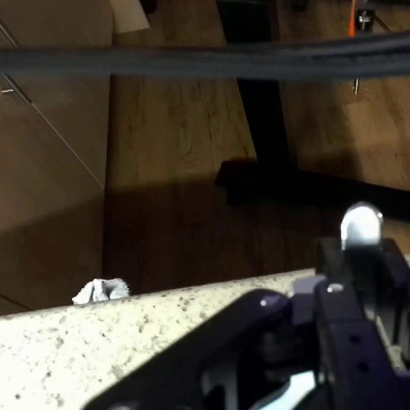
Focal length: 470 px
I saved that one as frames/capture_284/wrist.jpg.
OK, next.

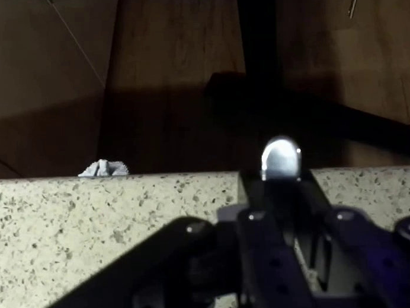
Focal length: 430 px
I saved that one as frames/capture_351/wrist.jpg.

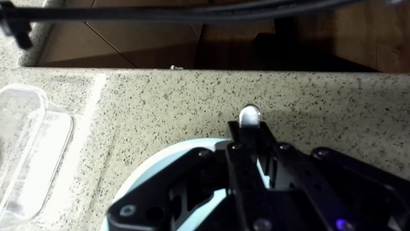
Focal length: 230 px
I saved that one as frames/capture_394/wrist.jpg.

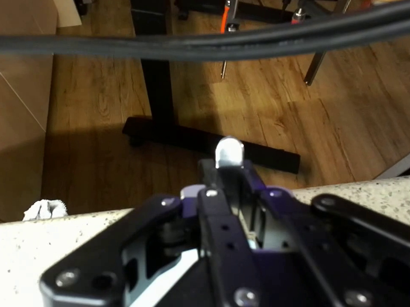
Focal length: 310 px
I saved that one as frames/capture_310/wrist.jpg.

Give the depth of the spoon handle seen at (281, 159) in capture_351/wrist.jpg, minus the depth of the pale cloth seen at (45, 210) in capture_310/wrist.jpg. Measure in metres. -0.187
